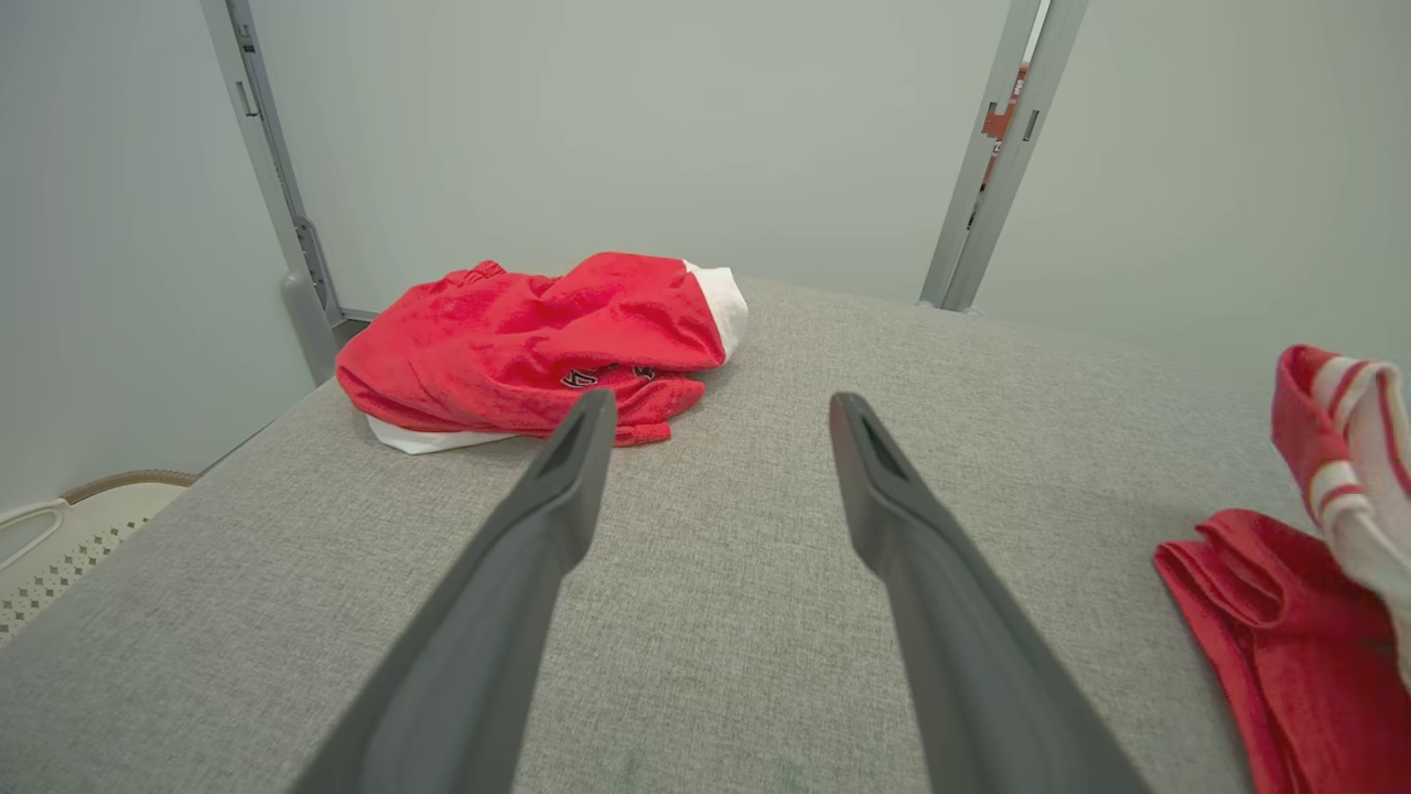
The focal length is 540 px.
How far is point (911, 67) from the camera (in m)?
0.623
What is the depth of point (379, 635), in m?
0.191
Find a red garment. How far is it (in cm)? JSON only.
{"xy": [477, 360], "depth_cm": 24.4}
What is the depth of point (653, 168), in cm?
73.2
